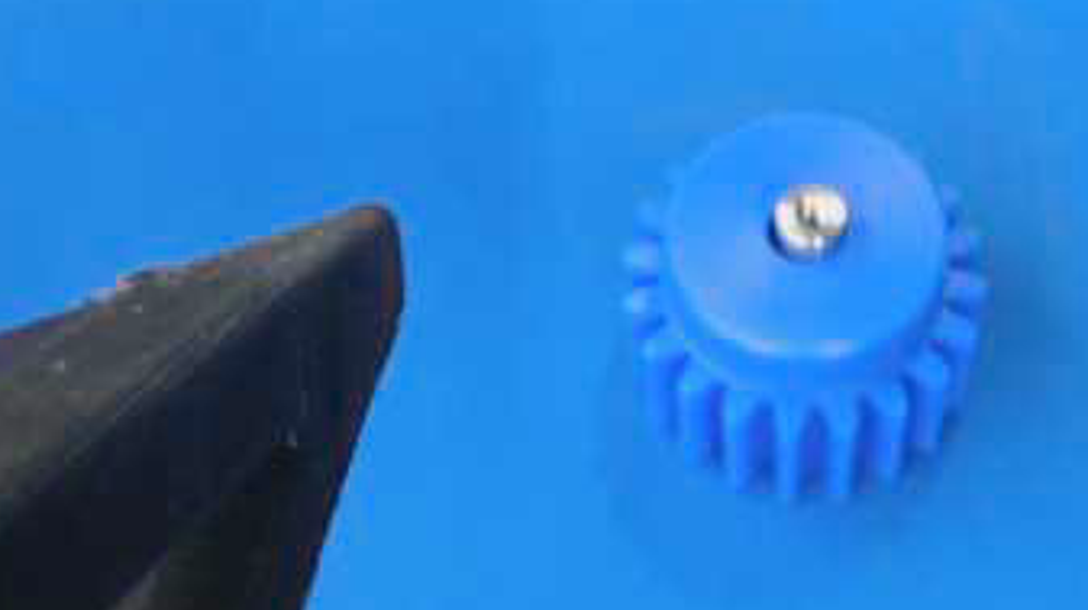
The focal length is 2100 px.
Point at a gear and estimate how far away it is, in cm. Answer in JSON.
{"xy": [805, 295], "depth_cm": 33.5}
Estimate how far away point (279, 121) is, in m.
0.40
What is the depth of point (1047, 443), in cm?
36.9
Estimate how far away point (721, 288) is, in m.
0.34
